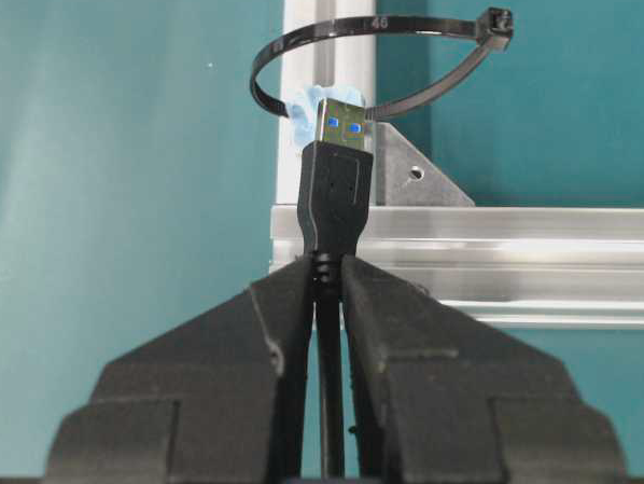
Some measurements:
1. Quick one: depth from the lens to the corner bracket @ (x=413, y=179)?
0.205 metres
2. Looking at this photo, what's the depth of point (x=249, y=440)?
0.068 metres
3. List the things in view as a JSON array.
["USB cable", "black cable tie", "metal rails", "triangular metal bracket", "crumpled light blue material"]
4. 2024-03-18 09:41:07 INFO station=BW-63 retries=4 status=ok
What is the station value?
BW-63
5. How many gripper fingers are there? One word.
Two
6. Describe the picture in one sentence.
A black gripper holds a black USB cable upright in front of silver metal rails on a teal surface, with a looped cable tie behind the plug.
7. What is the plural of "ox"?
Oxen
